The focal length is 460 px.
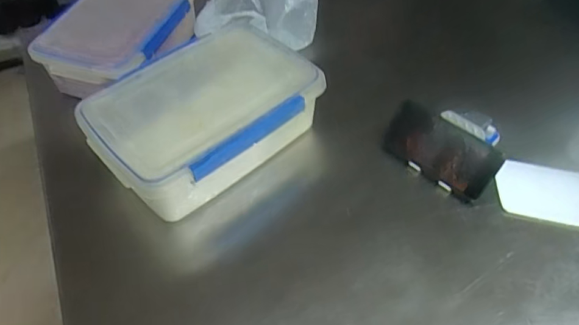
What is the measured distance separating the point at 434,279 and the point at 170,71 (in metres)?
0.459

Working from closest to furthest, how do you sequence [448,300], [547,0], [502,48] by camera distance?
[448,300] → [547,0] → [502,48]

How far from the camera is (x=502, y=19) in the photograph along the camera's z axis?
70.30 inches

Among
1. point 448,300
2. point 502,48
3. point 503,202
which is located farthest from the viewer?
point 502,48

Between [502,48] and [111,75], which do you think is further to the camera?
[502,48]

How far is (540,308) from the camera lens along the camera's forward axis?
0.531 meters

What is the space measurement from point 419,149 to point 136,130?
39.3 centimetres

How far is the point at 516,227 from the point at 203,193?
413 mm

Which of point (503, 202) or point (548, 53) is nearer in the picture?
point (503, 202)

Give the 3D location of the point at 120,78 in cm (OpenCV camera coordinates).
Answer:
(-24.4, -12.2, 65.7)

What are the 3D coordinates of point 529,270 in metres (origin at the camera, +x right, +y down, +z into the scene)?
(0.295, 0.133, 0.560)

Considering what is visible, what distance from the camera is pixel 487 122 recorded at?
674 mm

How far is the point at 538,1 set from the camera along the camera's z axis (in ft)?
5.632

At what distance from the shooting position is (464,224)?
60.4 cm

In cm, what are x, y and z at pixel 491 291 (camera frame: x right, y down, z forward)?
(24.2, 15.4, 54.6)

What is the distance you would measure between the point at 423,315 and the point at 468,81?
160.4cm

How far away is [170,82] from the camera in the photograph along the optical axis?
0.658 meters

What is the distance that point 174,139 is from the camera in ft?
1.948

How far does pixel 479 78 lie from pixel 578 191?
1392 mm

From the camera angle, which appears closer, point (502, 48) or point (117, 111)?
point (117, 111)

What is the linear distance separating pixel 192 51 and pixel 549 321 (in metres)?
0.588

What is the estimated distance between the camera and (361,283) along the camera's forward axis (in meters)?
0.561

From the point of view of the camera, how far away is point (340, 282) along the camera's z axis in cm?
57.4
